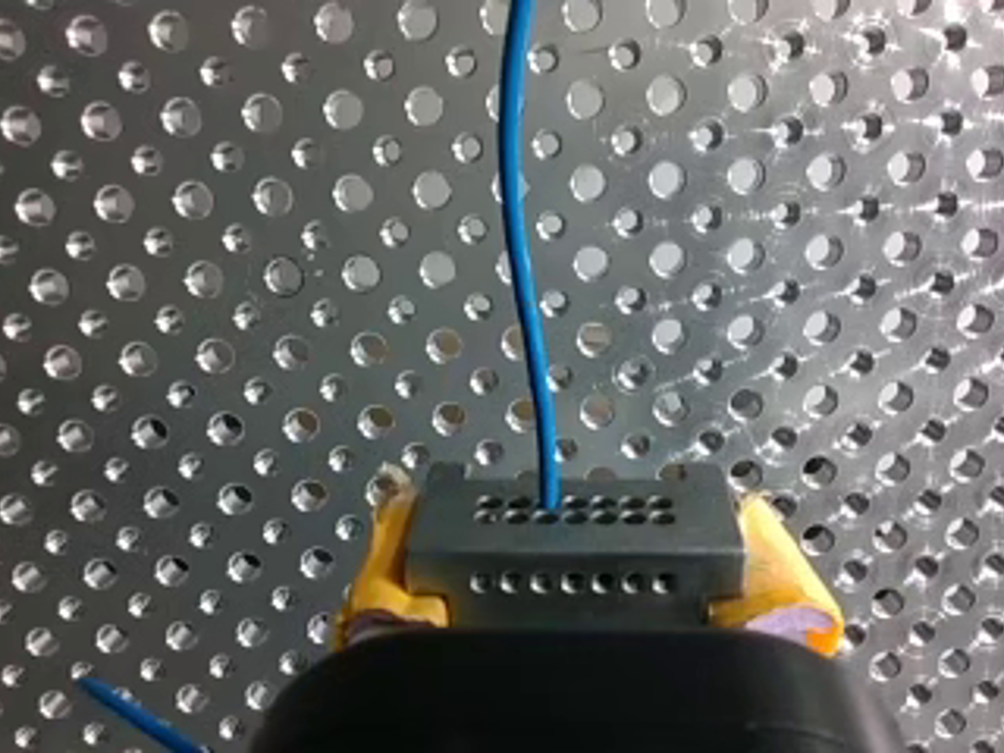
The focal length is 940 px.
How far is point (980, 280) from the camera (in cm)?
24.8
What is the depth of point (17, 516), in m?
0.26
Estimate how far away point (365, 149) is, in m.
0.24
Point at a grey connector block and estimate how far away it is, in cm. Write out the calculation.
Pixel: (622, 560)
Opposite edges: (409, 547), (742, 547)
Apparent size = 742 − 409 = 333 px
Physical size ≈ 4.0 cm
Depth = focal length × physical size / apparent size = 940 × 4.0 / 333 = 11.3 cm
